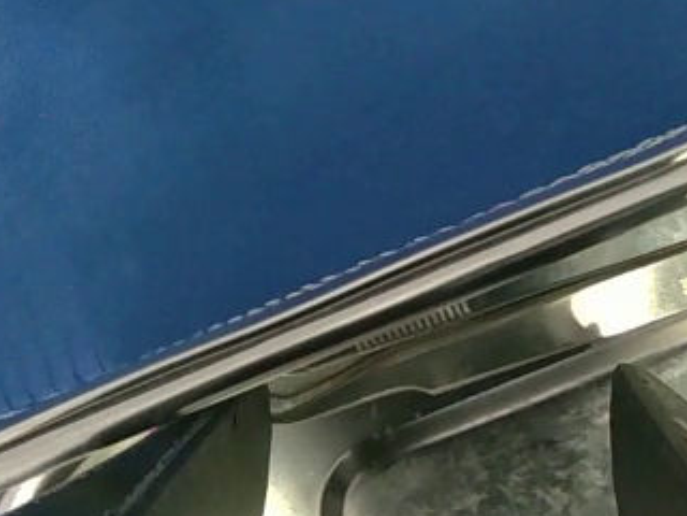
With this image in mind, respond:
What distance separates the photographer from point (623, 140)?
6.10 inches

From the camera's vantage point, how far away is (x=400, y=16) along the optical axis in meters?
0.156

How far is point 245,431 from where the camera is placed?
132 millimetres

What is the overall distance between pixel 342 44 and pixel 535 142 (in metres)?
0.037

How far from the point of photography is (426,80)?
0.158 m

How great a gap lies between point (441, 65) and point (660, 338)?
0.060m

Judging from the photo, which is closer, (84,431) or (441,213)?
(84,431)

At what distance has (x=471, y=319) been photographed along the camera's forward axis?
15.8 centimetres

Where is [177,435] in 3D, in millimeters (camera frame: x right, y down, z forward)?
(-19, 21, 113)

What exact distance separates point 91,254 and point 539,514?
92mm

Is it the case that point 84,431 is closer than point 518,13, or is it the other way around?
point 84,431

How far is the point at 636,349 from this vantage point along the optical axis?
0.155m

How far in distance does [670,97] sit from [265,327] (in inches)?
3.38

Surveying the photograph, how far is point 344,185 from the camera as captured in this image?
0.534 ft

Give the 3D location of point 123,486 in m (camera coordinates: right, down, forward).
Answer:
(-0.022, 0.024, 0.098)

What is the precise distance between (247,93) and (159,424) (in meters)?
0.070

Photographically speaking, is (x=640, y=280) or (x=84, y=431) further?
(x=640, y=280)

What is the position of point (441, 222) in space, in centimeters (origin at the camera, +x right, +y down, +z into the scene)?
(1.7, -0.6, 16.1)

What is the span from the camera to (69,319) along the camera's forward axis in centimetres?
17.3

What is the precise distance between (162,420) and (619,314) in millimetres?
81

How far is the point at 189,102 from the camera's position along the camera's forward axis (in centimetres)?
16.3
